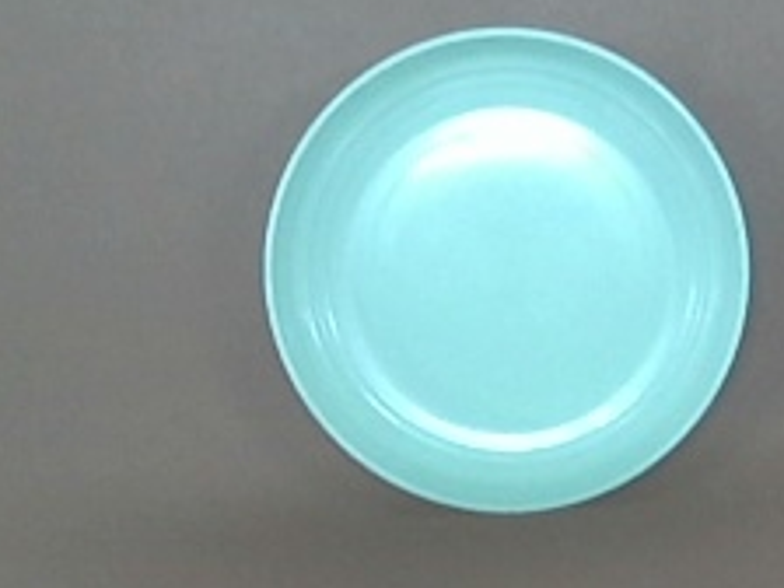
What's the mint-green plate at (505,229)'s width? approx. 0.196 m
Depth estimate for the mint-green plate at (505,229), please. approx. 0.571 m
